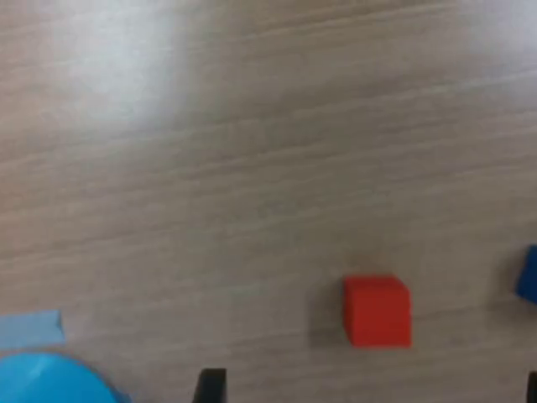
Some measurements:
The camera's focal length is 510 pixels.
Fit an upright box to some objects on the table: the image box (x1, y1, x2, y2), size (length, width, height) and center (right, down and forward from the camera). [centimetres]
red cube: [344, 275, 411, 348]; [2.6, 2.6, 3.1]; [4.7, 4.8, 23.2] cm

